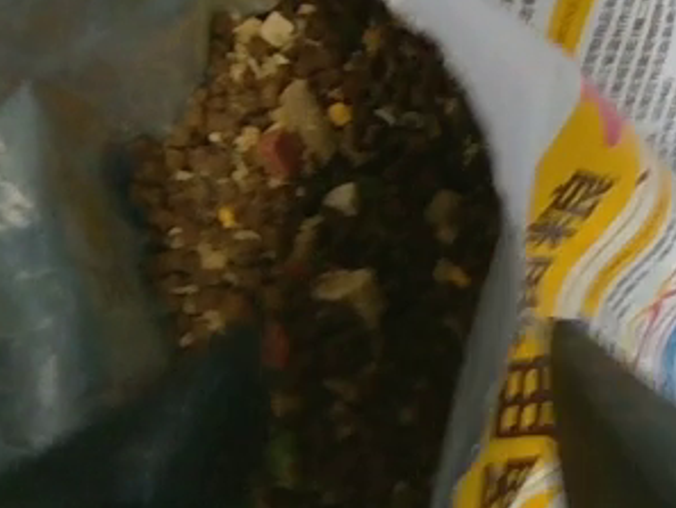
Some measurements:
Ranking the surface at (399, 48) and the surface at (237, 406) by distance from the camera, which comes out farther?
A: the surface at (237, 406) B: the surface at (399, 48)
B: the surface at (399, 48)
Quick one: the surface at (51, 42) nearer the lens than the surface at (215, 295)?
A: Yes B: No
A: Yes
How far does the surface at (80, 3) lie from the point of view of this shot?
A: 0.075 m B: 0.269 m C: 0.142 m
B: 0.269 m
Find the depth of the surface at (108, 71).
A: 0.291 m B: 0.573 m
A: 0.291 m
